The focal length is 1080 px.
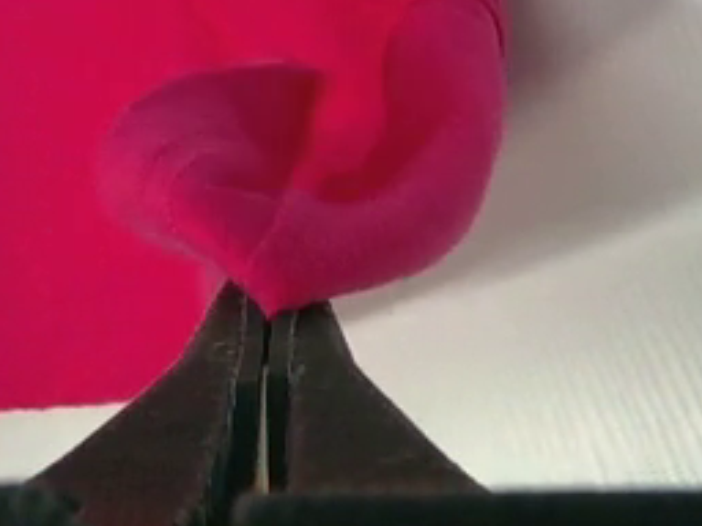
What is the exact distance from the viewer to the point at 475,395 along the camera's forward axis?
359mm

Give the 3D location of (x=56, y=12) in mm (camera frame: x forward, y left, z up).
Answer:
(429, 120, 102)

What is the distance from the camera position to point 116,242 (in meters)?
0.438

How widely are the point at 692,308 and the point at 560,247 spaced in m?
0.042

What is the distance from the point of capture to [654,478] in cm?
32.9

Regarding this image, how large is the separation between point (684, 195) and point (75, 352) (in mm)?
275

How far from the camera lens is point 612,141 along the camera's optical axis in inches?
12.18

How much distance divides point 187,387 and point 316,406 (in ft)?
0.044

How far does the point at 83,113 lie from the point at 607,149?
0.221 m

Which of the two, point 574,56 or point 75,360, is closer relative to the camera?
point 574,56

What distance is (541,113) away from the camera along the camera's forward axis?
32.0 centimetres

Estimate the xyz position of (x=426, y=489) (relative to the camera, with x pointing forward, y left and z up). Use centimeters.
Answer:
(8.0, -0.5, -1.6)

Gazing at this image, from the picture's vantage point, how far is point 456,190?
0.569 ft

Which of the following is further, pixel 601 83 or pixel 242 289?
pixel 601 83

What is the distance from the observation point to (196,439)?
89 mm

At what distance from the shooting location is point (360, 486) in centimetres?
7.9

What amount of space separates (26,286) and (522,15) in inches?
10.58

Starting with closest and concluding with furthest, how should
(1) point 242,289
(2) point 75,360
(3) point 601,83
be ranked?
(1) point 242,289 < (3) point 601,83 < (2) point 75,360

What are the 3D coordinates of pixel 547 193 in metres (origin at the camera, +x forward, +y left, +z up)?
(0.326, -0.059, 0.021)

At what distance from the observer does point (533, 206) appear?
329mm

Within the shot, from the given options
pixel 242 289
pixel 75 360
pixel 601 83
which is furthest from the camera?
pixel 75 360

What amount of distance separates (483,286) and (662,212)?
64mm
